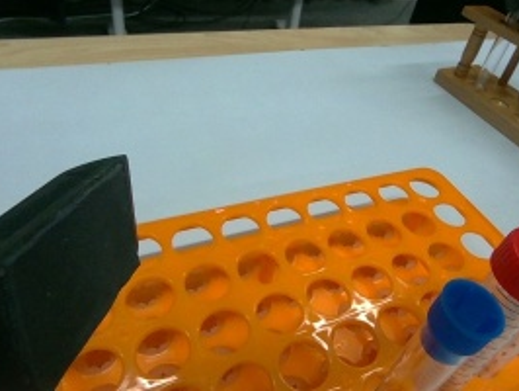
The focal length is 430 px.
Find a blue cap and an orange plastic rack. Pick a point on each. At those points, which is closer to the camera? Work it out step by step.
Blue cap: at (465, 323), depth: about 10.1 cm
Orange plastic rack: at (283, 290), depth: about 17.6 cm
Depths: 10.1 < 17.6
Answer: blue cap
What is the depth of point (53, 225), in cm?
6.2
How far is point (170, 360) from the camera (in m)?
0.148
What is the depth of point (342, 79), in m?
0.437
